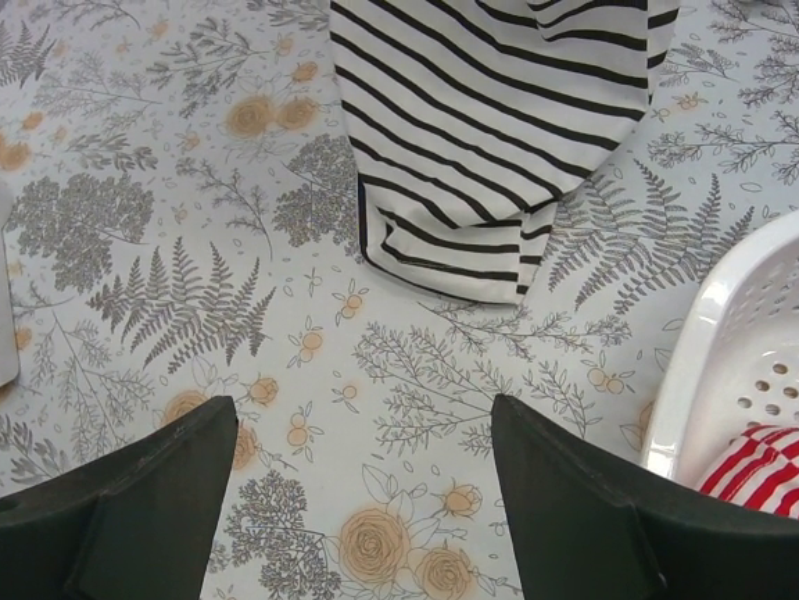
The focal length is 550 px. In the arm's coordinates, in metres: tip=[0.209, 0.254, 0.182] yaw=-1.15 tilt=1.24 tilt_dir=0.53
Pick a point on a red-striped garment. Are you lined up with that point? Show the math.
Red-striped garment: at (763, 471)
Going straight down, the gripper lands at: (456, 474)
Error right in the image ≈ 0.136 m
Error up in the image ≈ -0.007 m
Image right, in the arm's axes = (cos(yaw), sin(yaw)) = (cos(-1.15), sin(-1.15)) = (0.408, -0.913)
Image up, in the arm's axes = (-sin(yaw), cos(yaw)) = (0.913, 0.408)
Move = error right · image right + error up · image up = 0.136 · (0.408, -0.913) + (-0.007) · (0.913, 0.408) = (0.049, -0.127) m
Target = tip + move = (0.209, 0.254) + (0.049, -0.127) = (0.258, 0.127) m
Distance to move = √(0.049² + (-0.127)²) = 0.136 m
Lined up (within 0.02 m)? 0.136 ≥ 0.02, so no
